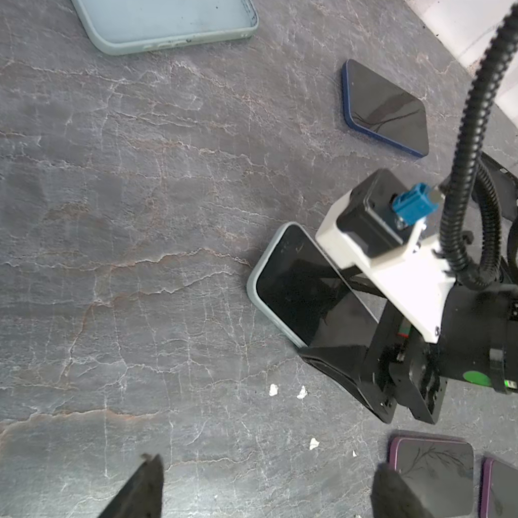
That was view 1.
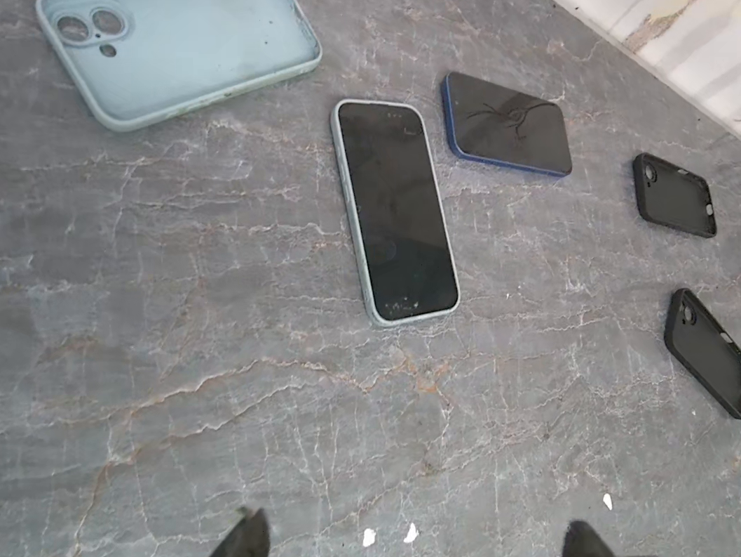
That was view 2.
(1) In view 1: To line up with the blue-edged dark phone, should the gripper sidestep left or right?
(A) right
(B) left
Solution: A
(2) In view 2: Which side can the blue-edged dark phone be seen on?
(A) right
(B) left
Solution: A
